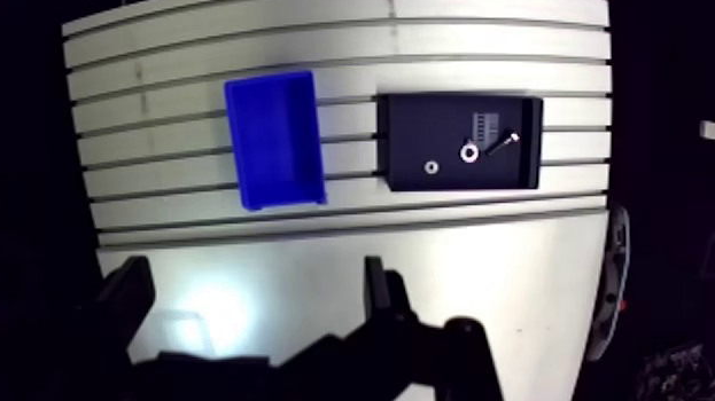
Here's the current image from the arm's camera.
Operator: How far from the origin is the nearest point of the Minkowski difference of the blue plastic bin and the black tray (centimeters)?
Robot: 7.3
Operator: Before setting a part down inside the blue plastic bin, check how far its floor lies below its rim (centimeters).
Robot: 7.2
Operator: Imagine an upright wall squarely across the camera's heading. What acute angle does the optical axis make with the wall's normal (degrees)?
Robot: 75
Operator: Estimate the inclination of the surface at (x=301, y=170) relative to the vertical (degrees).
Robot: 87
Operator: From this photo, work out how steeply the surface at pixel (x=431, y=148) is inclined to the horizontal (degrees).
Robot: 2
